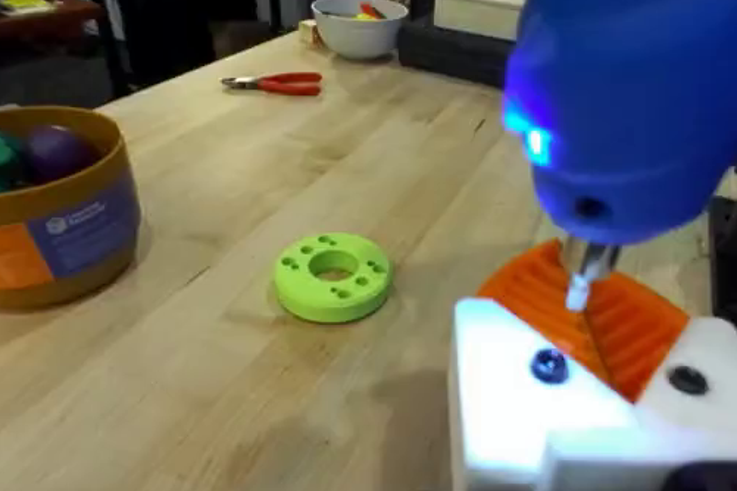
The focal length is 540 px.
**Question:** Is the breadth of the green disc smaller than 0.069 metres? Return a boolean.
**Answer:** False

**Question:** Depth estimate for the red-handled pliers, please.
**Answer:** 0.755 metres

**Question:** Give me the depth of the white bowl.
**Answer:** 0.819 metres

**Question:** Could you check which is nearer to the camera, the green disc or the bucket?
**Answer:** The bucket

